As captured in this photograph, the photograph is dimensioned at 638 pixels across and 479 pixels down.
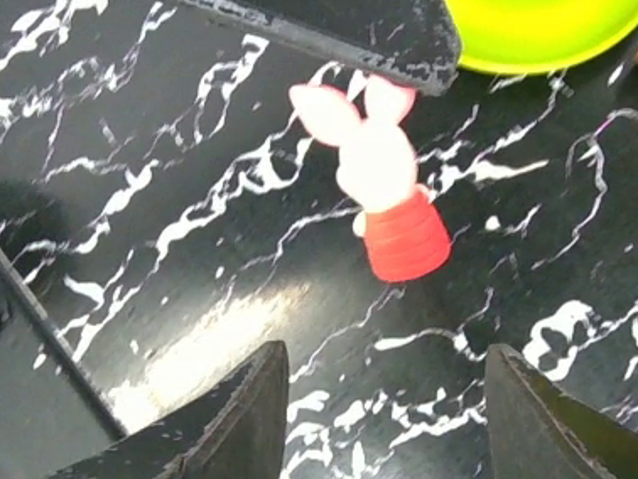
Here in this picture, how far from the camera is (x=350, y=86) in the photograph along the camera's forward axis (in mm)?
333

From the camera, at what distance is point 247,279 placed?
0.323m

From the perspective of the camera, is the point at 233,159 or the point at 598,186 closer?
the point at 598,186

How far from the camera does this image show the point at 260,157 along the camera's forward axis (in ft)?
1.098

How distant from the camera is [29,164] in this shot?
1.175 ft

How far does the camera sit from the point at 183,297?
1.075 feet

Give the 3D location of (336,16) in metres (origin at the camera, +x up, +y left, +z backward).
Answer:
(0.043, -0.004, -0.130)

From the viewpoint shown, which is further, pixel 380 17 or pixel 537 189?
pixel 537 189

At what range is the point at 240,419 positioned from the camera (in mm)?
103

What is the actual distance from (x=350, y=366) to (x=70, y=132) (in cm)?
18.9

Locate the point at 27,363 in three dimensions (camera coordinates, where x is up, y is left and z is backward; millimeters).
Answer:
(-61, 141, -335)

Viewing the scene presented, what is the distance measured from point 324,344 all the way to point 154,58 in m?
0.174

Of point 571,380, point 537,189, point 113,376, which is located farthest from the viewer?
point 113,376

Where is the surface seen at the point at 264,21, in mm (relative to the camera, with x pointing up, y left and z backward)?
(39, 10, -122)

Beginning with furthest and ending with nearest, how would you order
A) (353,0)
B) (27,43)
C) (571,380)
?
1. (27,43)
2. (571,380)
3. (353,0)

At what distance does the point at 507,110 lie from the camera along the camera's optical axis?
0.315 meters

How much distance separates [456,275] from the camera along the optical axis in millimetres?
304

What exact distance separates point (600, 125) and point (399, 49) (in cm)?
20.7

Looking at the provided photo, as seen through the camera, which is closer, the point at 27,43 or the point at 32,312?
the point at 32,312

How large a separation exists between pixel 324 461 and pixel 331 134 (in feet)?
0.645

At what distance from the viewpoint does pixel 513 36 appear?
0.315 meters

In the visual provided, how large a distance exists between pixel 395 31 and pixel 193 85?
0.232 metres

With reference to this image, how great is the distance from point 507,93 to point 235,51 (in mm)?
139
